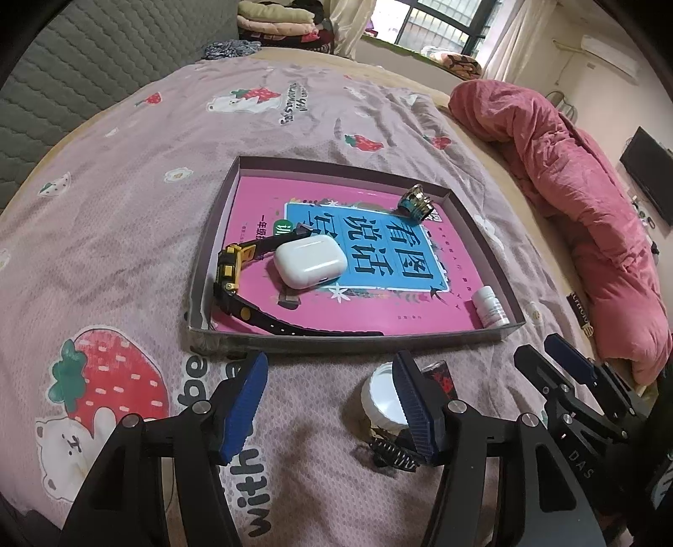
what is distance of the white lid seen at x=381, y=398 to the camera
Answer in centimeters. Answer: 16.9 centimeters
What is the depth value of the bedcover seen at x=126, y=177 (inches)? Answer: 9.2 inches
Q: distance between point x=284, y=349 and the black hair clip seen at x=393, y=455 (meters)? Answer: 0.108 meters
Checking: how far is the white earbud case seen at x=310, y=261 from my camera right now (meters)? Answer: 0.210 meters
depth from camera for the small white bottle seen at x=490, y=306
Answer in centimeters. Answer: 22.5 centimeters
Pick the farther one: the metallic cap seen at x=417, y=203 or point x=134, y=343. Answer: The metallic cap seen at x=417, y=203
